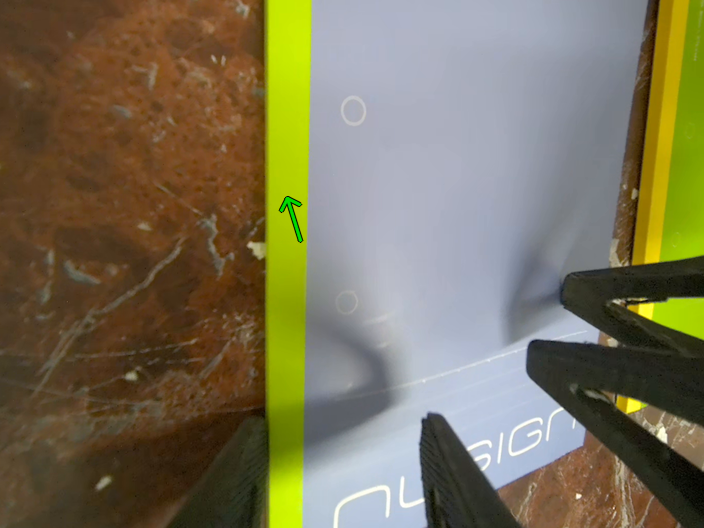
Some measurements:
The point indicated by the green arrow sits 0.06 m from the gripper's fingertips.
